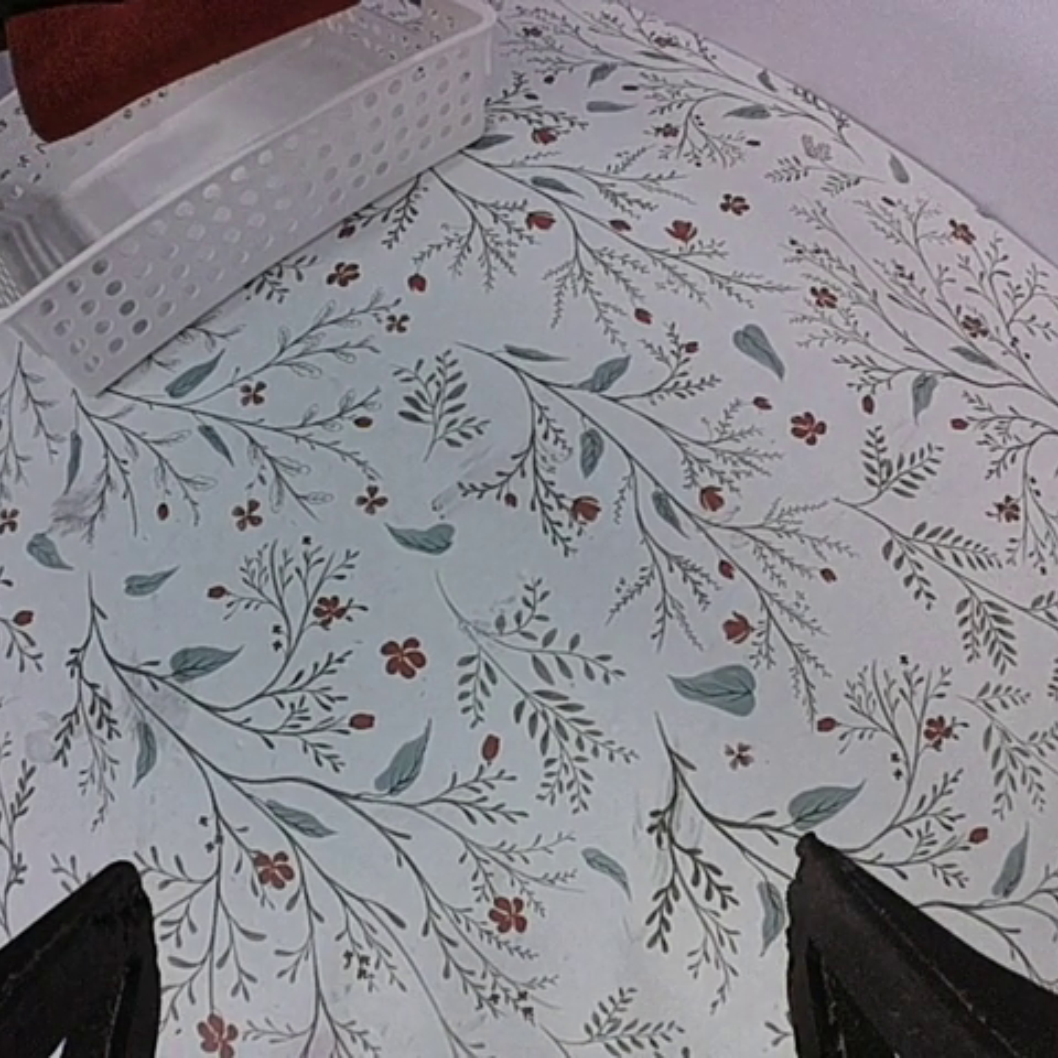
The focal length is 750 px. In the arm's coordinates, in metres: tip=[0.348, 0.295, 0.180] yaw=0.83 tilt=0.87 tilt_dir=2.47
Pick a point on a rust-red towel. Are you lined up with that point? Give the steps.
Rust-red towel: pixel (89, 60)
Going straight down, the gripper lands at: (511, 867)
Offset right in the picture ≈ -0.144 m
Offset up in the picture ≈ 0.272 m
Picture right, in the arm's axes = (cos(yaw), sin(yaw)) = (cos(0.83), sin(0.83)) = (0.675, 0.738)
Picture up, in the arm's axes = (-sin(yaw), cos(yaw)) = (-0.738, 0.675)
Move = offset right · picture right + offset up · picture up = -0.144 · (0.675, 0.738) + 0.272 · (-0.738, 0.675) = (-0.298, 0.077) m
Goal = tip + move = (0.348, 0.295) + (-0.298, 0.077) = (0.050, 0.372) m
Length of the move = √((-0.298)² + 0.077²) = 0.308 m
Lined up (within 0.02 m)? 0.308 ≥ 0.02, so no
